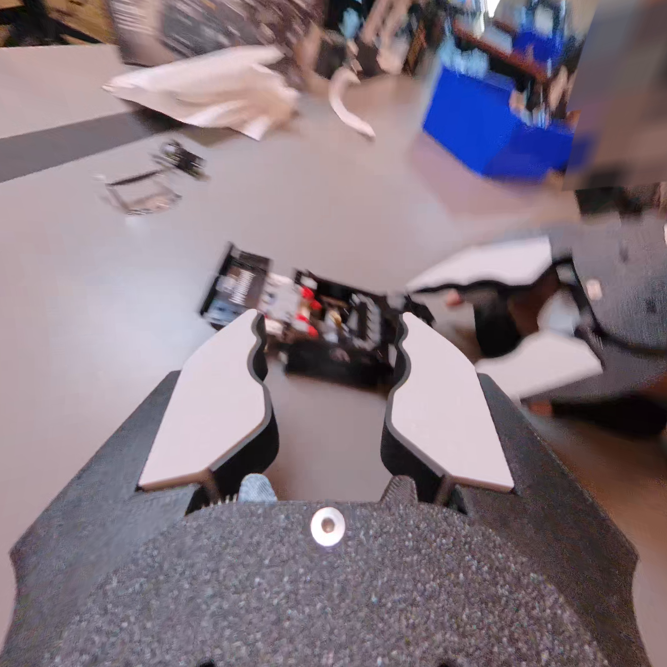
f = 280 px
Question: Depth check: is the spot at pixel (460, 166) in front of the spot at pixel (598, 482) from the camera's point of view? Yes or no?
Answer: no

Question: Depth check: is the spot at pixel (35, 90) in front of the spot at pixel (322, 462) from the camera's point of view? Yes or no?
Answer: no

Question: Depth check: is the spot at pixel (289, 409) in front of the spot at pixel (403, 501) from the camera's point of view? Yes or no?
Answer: no

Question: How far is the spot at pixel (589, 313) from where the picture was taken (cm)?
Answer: about 15.3 centimeters

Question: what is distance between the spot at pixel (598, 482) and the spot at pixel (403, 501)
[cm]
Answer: about 25.2 centimeters

